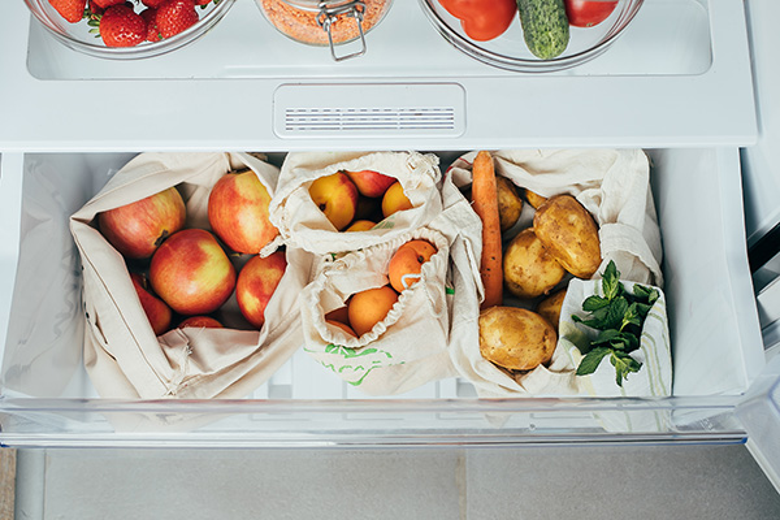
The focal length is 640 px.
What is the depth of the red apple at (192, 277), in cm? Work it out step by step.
Edges: (148, 272), (236, 272)
Actual size ~ 10.7 cm
Size in the image = 236 - 148 = 88 px
Depth = focal length * actual size / size in the image = 640 * 10.7 / 88 = 77.8 cm
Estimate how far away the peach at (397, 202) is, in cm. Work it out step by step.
Edges: (382, 214), (411, 203)
Actual size ~ 3.9 cm
Size in the image = sqrt((411 - 382)**2 + (214 - 203)**2) = 31 px
Depth = focal length * actual size / size in the image = 640 * 3.9 / 31 = 80.5 cm
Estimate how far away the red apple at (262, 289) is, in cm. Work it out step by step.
Edges: (282, 250), (251, 325)
Actual size ~ 10.0 cm
Size in the image = sqrt((282 - 251)**2 + (325 - 250)**2) = 81 px
Depth = focal length * actual size / size in the image = 640 * 10.0 / 81 = 79.0 cm
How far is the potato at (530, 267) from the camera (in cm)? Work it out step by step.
Edges: (509, 242), (548, 293)
Actual size ~ 7.8 cm
Size in the image = sqrt((548 - 509)**2 + (293 - 242)**2) = 64 px
Depth = focal length * actual size / size in the image = 640 * 7.8 / 64 = 78.0 cm
